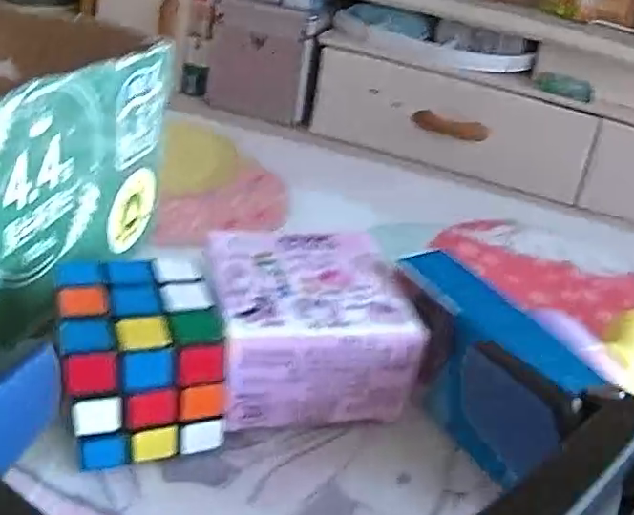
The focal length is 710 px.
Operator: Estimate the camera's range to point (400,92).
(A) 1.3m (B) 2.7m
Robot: A
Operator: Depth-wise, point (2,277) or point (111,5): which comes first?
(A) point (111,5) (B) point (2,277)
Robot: B
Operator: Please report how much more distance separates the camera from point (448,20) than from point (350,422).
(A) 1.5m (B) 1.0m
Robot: B
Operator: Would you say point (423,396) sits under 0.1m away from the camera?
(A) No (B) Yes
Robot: A
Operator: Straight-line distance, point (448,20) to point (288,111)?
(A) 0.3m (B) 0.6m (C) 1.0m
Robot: A
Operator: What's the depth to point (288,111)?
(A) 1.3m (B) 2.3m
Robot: A
